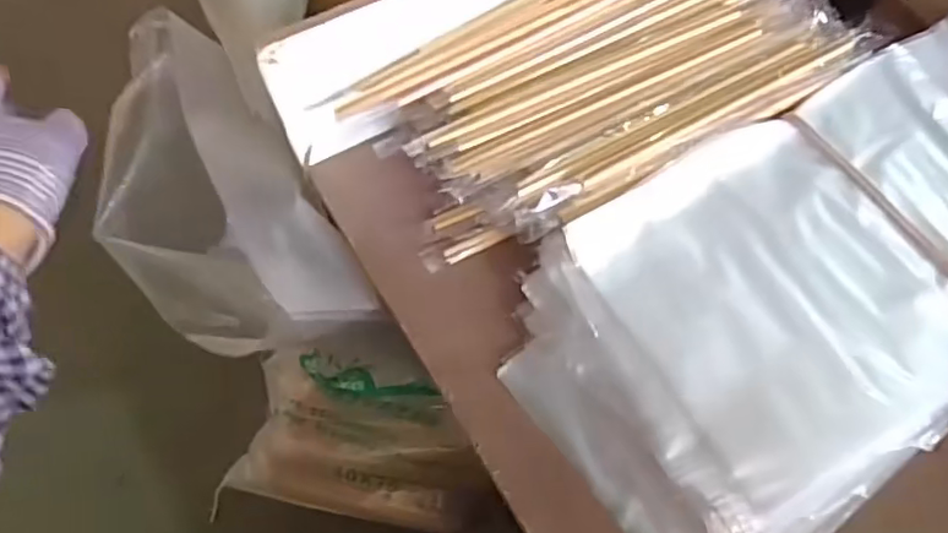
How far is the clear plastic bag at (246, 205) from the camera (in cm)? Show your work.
Edges: (145, 14), (350, 325)
Actual size: about 27.4 cm
Size in the image = sqrt((350 - 145)^2 + (325 - 14)^2) = 372 px
Focal length: about 690 px
Distance from the camera = focal length * actual size / size in the image = 690 * 27.4 / 372 = 50.8 cm
